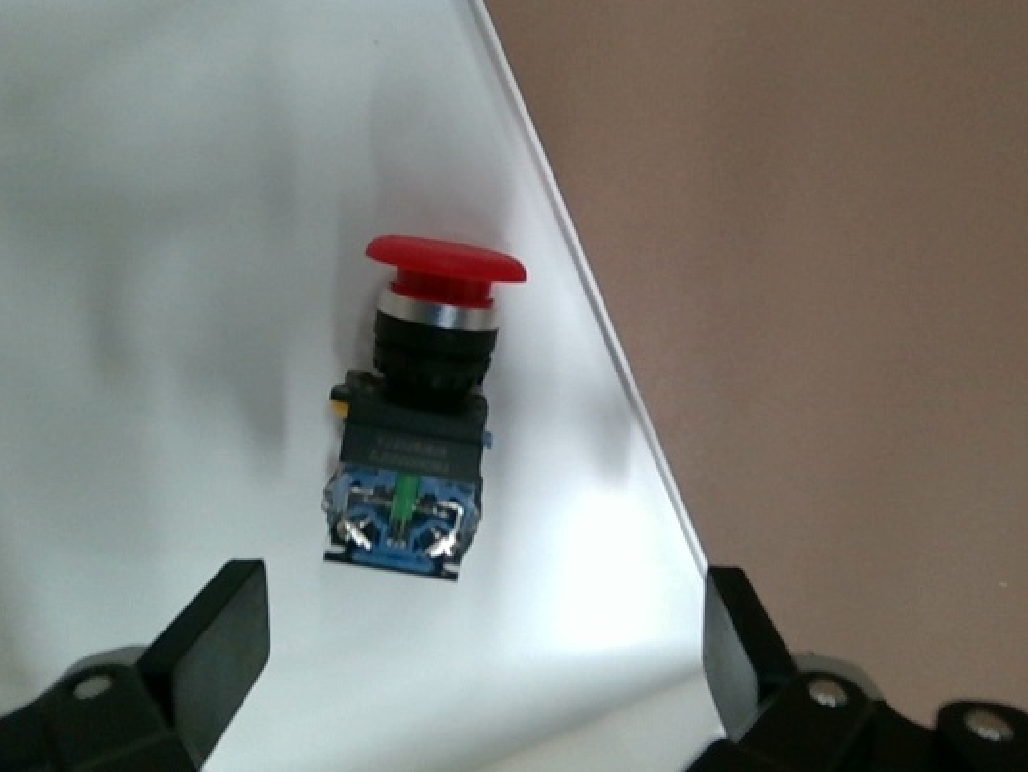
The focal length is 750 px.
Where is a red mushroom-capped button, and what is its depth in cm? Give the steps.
Location: (436, 270)
Edges: (384, 262), (513, 282)
Span in pixels = √((513 − 384)² + (282 − 262)²) = 131 px
Physical span ≈ 3.0 cm
Distance = focal length × physical span ÷ span in pixels = 750 × 3.0 ÷ 131 = 17.2 cm
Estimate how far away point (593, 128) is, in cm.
21.5
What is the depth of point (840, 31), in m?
0.21
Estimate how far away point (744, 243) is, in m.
0.22
